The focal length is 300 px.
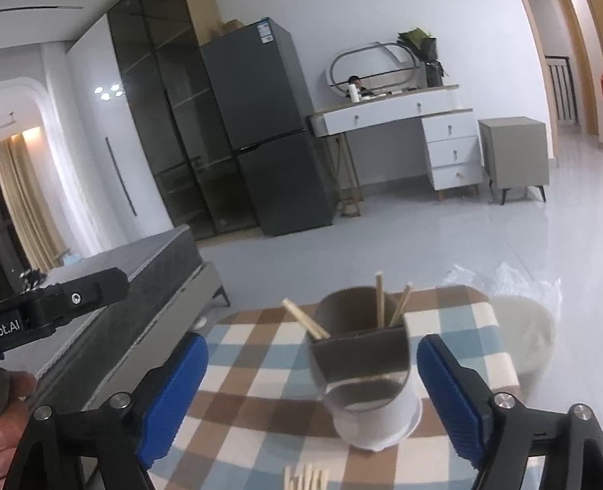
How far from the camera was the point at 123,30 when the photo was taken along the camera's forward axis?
1.667 meters

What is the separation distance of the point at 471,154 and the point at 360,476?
5.949 ft

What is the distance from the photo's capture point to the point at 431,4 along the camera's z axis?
1499 mm

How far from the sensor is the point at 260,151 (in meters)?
1.822

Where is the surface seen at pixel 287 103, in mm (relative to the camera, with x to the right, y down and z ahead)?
(-85, -828, 1650)

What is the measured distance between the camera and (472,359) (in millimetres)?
374

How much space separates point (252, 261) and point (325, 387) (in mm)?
1560

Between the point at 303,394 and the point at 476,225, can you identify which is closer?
the point at 303,394

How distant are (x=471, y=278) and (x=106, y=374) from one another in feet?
4.281

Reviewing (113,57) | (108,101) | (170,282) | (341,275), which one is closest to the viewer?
(170,282)

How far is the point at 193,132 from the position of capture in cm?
197.0

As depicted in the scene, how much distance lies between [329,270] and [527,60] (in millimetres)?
2127

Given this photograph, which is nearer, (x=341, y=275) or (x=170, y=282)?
(x=170, y=282)

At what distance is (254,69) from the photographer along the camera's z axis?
1585 millimetres

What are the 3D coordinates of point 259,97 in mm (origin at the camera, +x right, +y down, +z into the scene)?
(-254, -879, 1658)

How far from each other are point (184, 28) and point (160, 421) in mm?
2324

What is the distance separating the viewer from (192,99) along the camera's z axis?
6.078 feet

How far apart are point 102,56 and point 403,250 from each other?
277.4cm

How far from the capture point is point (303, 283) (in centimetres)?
142.2

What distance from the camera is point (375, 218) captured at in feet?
6.104

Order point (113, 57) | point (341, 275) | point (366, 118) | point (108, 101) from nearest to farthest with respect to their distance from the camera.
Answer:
point (341, 275) → point (366, 118) → point (113, 57) → point (108, 101)

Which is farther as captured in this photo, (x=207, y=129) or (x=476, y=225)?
(x=207, y=129)

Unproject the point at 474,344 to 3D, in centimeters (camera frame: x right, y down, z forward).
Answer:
(26.6, 15.2, 39.6)
